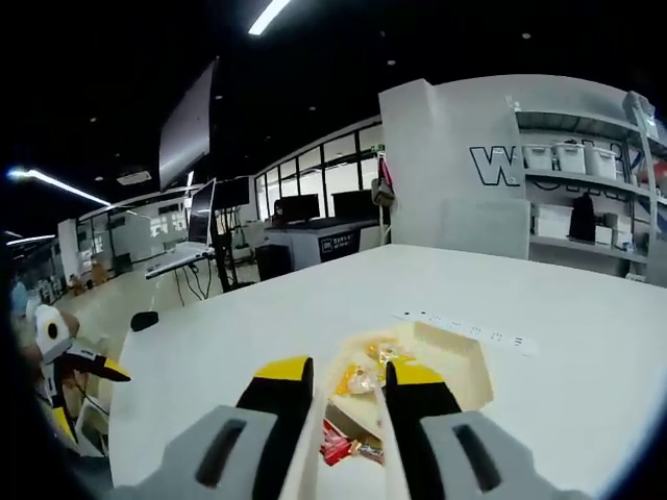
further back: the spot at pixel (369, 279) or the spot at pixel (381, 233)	the spot at pixel (381, 233)
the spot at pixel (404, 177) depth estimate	234cm
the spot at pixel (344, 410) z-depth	18cm
